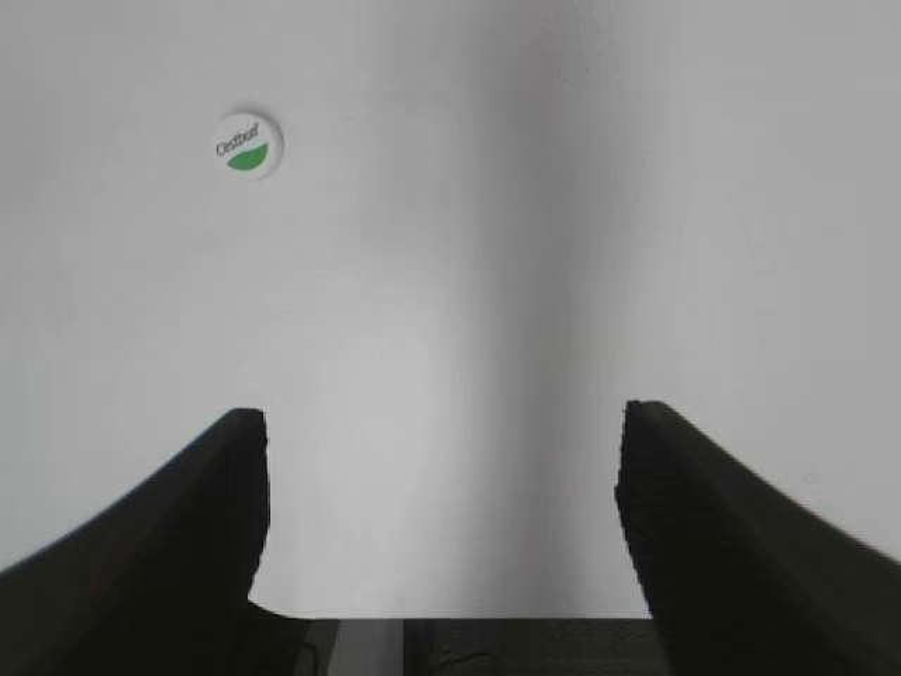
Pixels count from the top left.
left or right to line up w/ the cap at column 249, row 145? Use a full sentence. To reach the cap at column 249, row 145, the hand has to go left.
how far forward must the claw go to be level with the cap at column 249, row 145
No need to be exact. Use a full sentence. The along-axis distance from the fingertips to the cap at column 249, row 145 works out to 23 cm.
